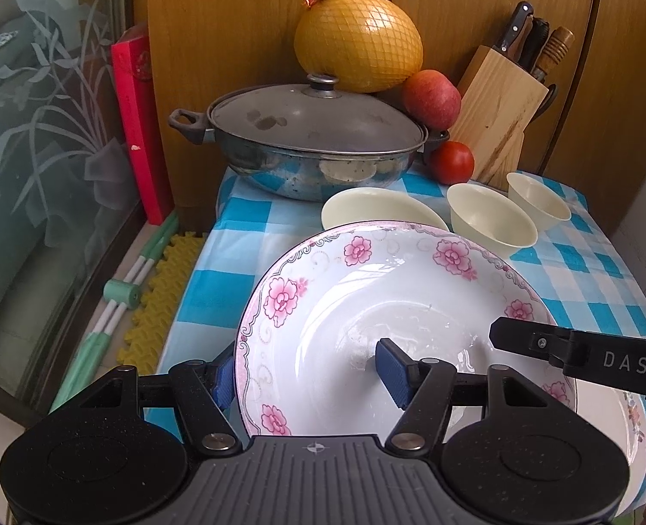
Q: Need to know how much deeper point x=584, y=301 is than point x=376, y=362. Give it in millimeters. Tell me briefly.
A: Approximately 155 millimetres.
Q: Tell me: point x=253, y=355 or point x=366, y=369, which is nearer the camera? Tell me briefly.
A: The closer one is point x=253, y=355.
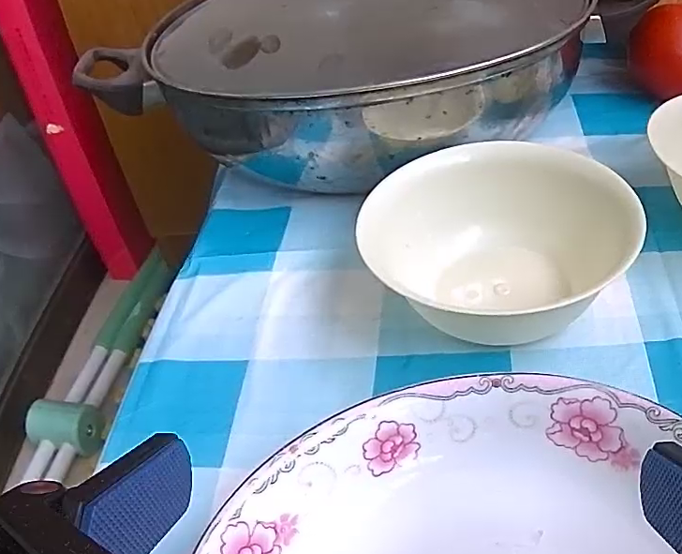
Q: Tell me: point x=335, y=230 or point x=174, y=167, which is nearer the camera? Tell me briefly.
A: The closer one is point x=335, y=230.
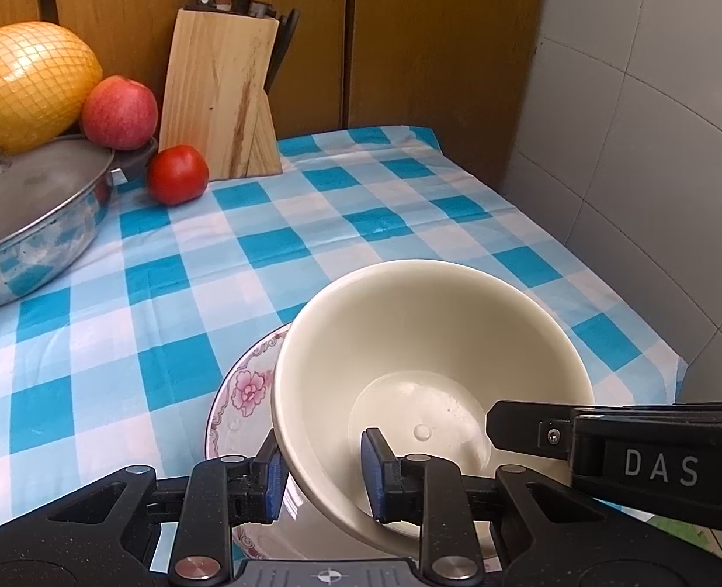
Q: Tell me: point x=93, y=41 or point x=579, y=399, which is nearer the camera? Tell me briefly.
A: The closer one is point x=579, y=399.
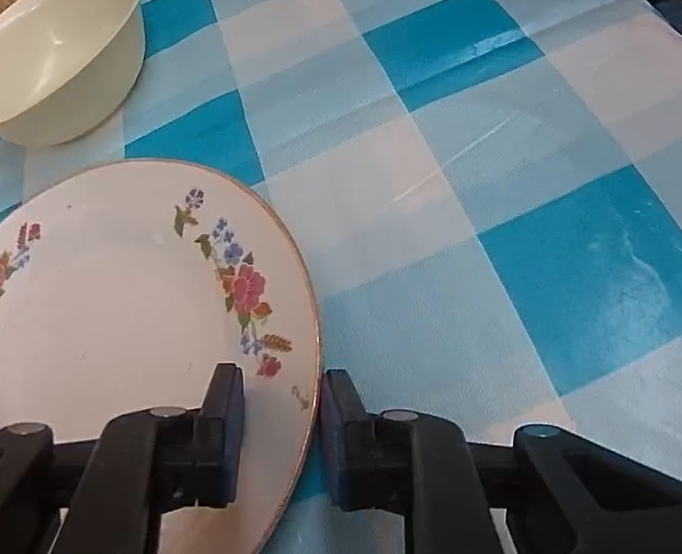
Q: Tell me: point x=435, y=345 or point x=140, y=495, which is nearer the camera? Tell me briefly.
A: The closer one is point x=140, y=495.
